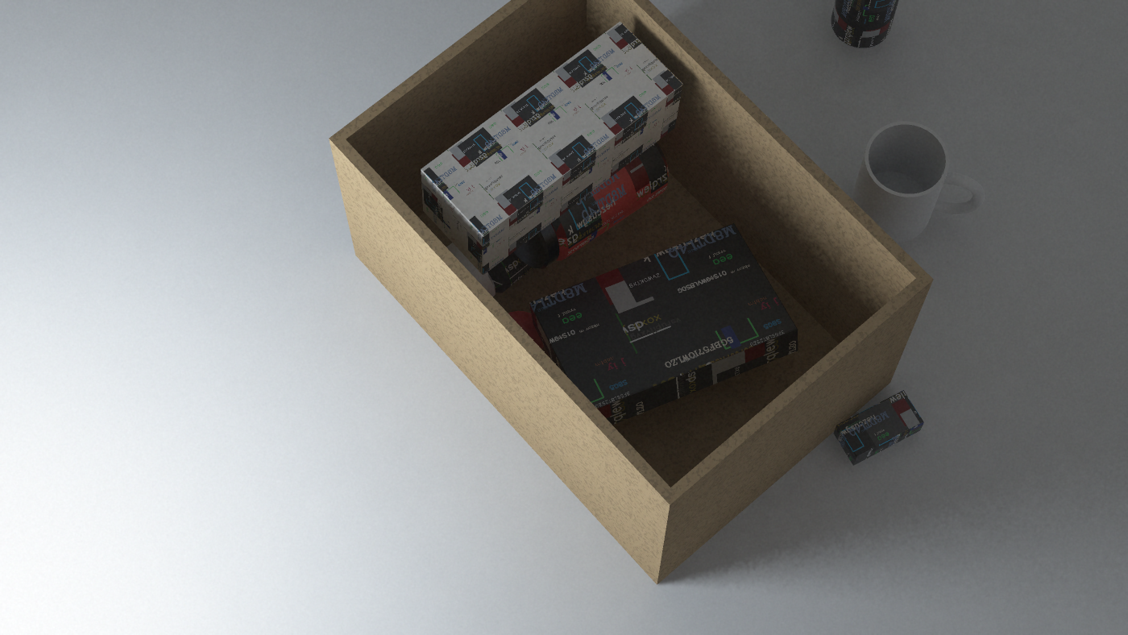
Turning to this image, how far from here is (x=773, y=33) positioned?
1.871 meters

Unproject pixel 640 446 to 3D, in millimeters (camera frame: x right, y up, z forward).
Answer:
(62, -105, 1725)

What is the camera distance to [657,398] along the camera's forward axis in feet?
5.431

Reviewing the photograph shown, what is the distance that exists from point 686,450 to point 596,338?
0.129m

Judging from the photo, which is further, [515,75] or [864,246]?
[515,75]

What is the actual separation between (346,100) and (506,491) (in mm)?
384

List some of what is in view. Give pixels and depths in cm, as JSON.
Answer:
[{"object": "box", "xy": [550, 147], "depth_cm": 159.6}]

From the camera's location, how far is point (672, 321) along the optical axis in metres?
1.673

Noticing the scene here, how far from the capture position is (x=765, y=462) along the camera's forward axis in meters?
1.622

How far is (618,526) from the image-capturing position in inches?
65.33

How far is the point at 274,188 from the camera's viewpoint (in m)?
1.815

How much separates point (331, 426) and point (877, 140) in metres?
0.506

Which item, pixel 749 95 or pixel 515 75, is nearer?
pixel 515 75

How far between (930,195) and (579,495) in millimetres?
374

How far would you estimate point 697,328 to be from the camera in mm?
1667

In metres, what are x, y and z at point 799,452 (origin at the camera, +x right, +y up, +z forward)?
(0.188, -0.108, 1.693)

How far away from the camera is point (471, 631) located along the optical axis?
1671mm
